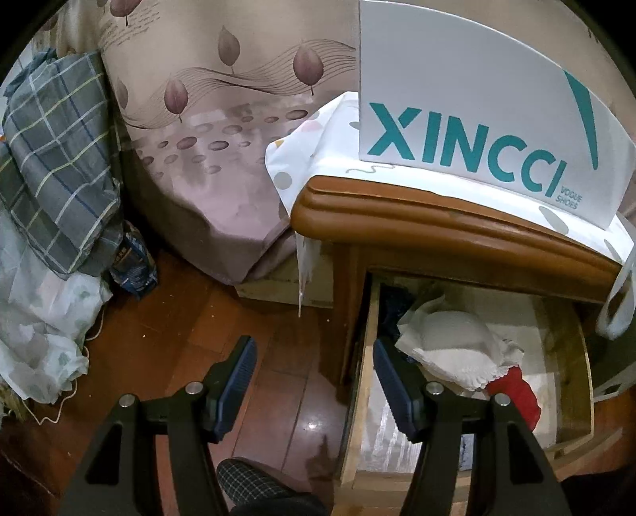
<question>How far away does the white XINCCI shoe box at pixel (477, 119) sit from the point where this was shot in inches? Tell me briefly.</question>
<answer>Depth: 4.1 inches.</answer>
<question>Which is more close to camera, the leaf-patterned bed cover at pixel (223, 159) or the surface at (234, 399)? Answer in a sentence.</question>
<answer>The surface at (234, 399) is nearer the lens.</answer>
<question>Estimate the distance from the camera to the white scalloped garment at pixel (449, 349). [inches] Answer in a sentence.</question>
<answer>Its depth is about 8.3 inches.</answer>
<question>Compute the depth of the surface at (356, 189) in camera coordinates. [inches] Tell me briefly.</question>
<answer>5.1 inches or so.</answer>
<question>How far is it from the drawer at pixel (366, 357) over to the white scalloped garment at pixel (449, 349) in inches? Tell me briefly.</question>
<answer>Looks like 3.4 inches.</answer>
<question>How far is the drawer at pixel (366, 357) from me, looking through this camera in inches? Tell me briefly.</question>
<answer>8.7 inches.</answer>
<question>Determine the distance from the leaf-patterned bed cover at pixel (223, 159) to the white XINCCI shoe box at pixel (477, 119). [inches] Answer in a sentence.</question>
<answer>That's roughly 18.9 inches.</answer>
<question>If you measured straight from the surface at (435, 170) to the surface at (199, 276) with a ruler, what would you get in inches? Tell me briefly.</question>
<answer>Around 29.1 inches, point to point.</answer>
